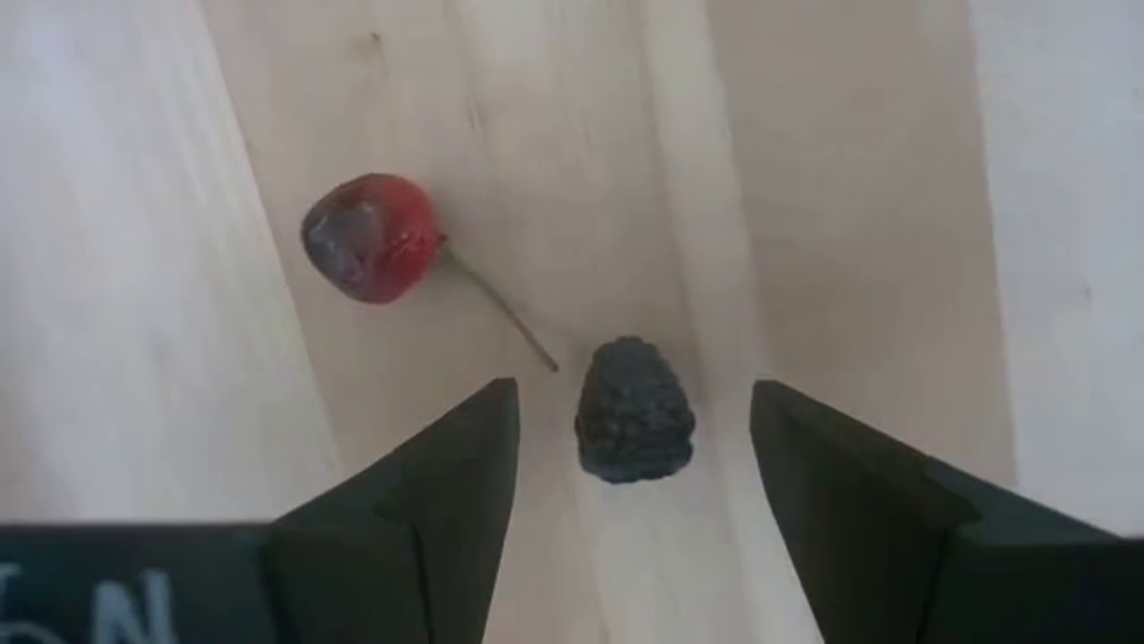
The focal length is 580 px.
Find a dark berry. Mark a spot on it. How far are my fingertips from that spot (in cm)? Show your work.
Where the fingertips would meet: pixel (626, 419), depth: about 10.9 cm
Dark berry: pixel (635, 410), depth: about 10.9 cm
Ahead = object depth - fingertip depth = 10.9 - 10.9 = 0.0 cm
Right of the fingertips: about 0.2 cm
Down from the fingertips: about -0.2 cm
Distance = sqrt(ahead^2 + right^2 + down^2) = sqrt(0.0^2 + 0.2^2 + (-0.2)^2) = 0.3 cm
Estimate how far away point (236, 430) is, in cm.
12.7
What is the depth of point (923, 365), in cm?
12.2
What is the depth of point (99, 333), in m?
0.123
